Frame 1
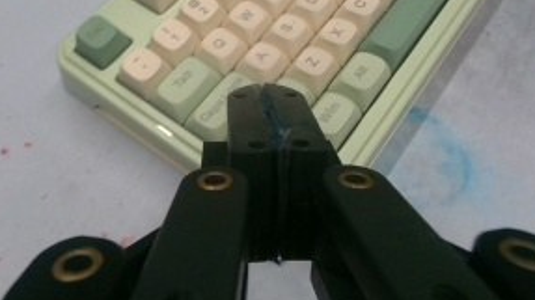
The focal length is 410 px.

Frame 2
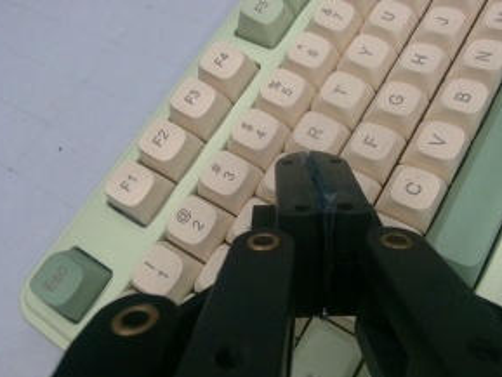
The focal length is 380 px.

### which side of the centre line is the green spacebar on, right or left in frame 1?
right

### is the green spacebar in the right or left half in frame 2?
right

